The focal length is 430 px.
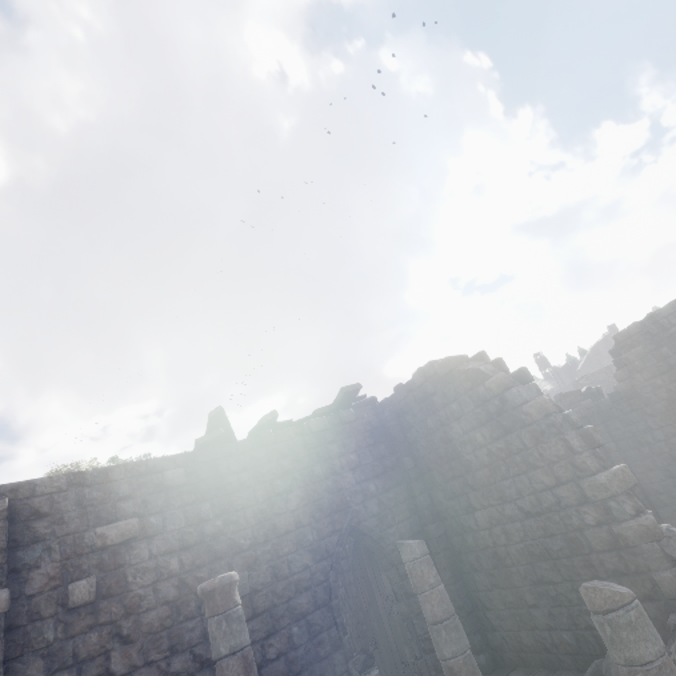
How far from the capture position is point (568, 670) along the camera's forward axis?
8.46 m

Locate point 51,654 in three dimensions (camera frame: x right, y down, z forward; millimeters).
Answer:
(-4739, 5262, 7401)

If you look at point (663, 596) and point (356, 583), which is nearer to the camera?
point (663, 596)

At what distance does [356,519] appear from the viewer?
424 inches

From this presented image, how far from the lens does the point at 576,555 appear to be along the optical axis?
8121 mm

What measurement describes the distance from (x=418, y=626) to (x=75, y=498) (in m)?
7.99

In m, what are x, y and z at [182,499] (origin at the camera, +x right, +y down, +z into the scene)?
(-3.36, 3.52, 9.49)

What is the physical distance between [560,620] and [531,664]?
1530mm

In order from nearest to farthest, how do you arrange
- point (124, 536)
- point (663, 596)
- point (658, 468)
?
1. point (663, 596)
2. point (124, 536)
3. point (658, 468)

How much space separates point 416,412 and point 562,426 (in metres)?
4.21

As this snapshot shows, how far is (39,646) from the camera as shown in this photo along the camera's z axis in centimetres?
739

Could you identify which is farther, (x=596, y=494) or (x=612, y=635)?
(x=596, y=494)

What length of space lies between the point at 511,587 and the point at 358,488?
4.09m

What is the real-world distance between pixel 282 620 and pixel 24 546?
507 centimetres

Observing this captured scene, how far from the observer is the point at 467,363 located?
10.5 metres

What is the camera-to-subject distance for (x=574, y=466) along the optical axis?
26.3 feet

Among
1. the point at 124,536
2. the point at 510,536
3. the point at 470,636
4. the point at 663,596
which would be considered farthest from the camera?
the point at 470,636

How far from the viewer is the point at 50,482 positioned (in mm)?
8610

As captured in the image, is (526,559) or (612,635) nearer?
(612,635)

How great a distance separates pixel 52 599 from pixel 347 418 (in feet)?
23.8

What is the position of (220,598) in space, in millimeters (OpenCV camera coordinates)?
(-1649, 3703, 6213)

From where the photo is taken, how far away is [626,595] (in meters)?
4.81

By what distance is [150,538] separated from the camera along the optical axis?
8852 millimetres
